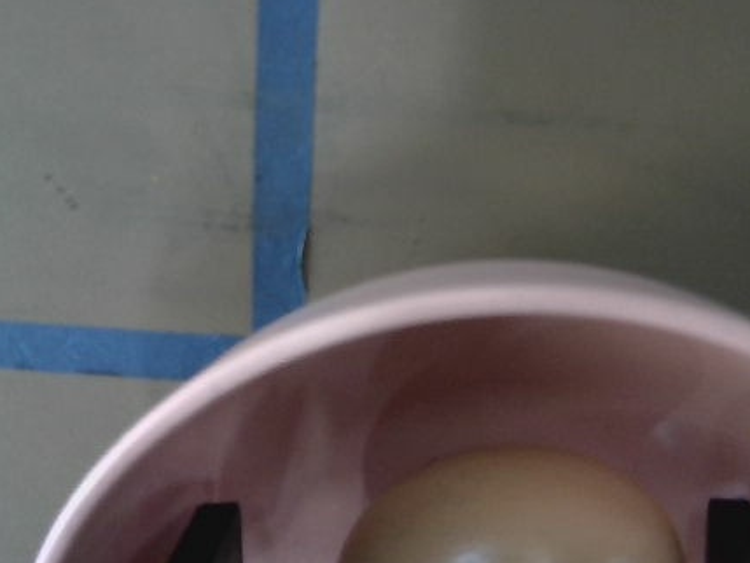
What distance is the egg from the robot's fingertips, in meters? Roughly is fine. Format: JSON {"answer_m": 0.04}
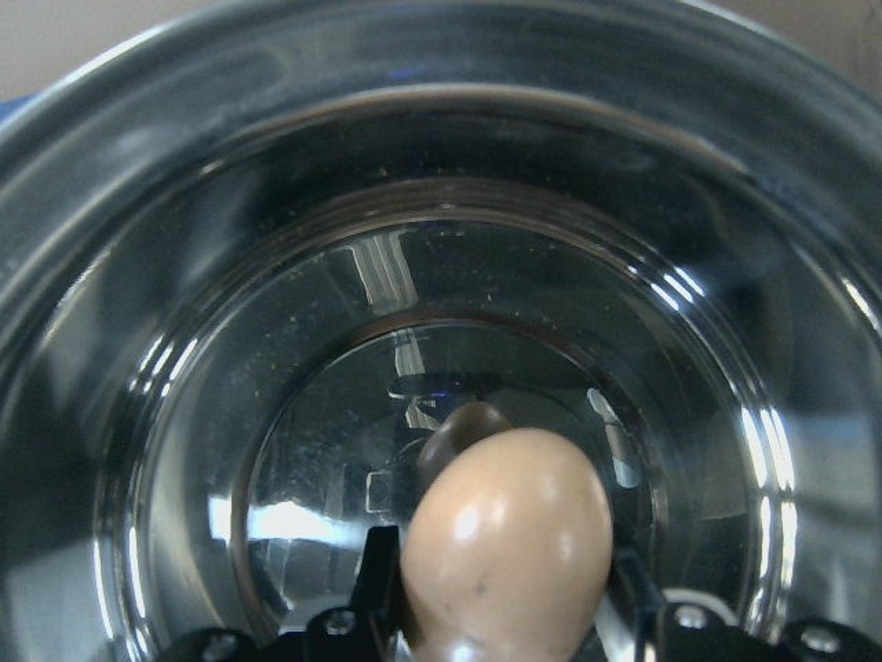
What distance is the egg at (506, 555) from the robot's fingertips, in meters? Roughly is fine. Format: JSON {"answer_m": 0.04}
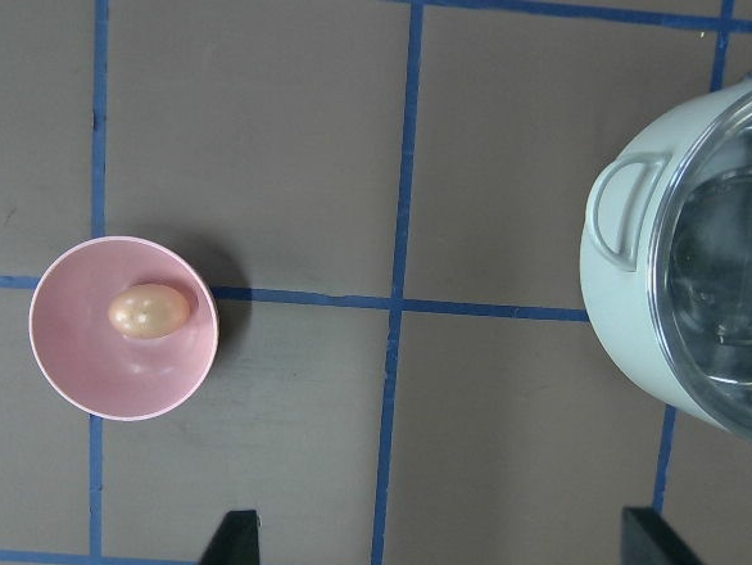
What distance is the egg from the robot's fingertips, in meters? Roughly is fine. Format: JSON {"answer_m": 0.35}
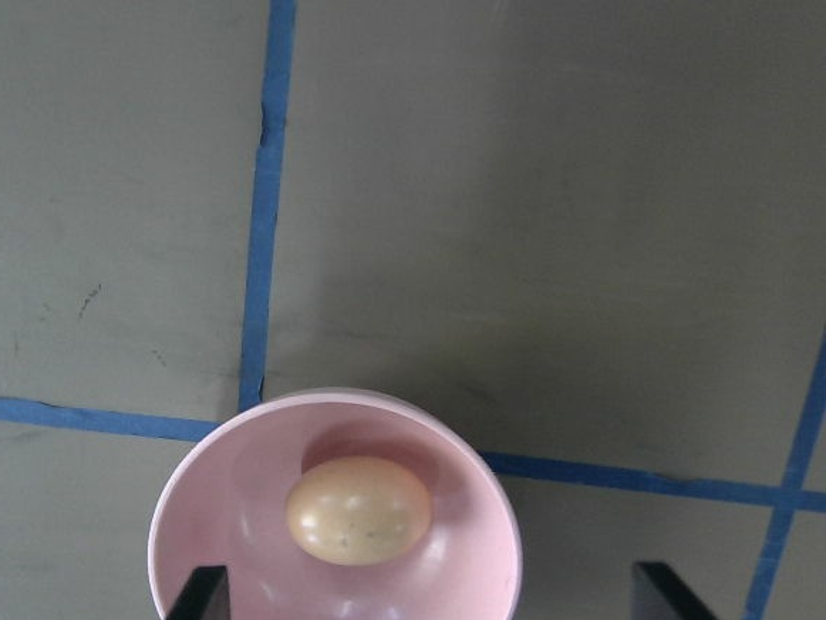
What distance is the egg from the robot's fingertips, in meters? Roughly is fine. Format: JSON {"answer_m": 0.09}
